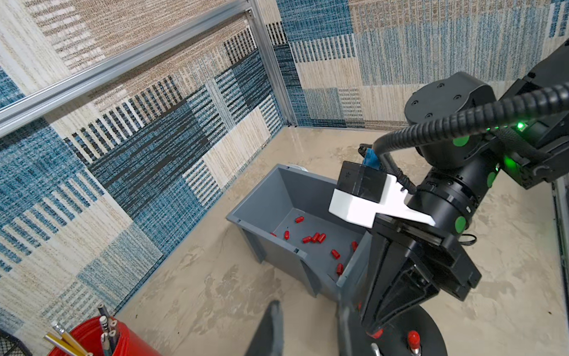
Prompt: What's the camera's distance to pixel (568, 227)?
Response: The depth is 40.1 cm.

Prompt: I'd like the distance from the camera to pixel (36, 208).
Response: Roughly 52.2 cm.

Prompt: Pixel (500, 156) vs pixel (108, 247): is the first one farther from the camera?
Response: No

Prompt: Give me the depth of pixel (376, 6).
Response: Roughly 61.5 cm from the viewpoint.

Prompt: Estimate the distance between the camera and pixel (77, 262).
Response: Close to 58.2 cm.

Prompt: From where this photo was taken, how far away is pixel (516, 172)?
Response: Somewhere near 25.4 cm.

Prompt: Using depth, how far is pixel (108, 247) from pixel (376, 6)?
Response: Best guess: 76.2 cm.

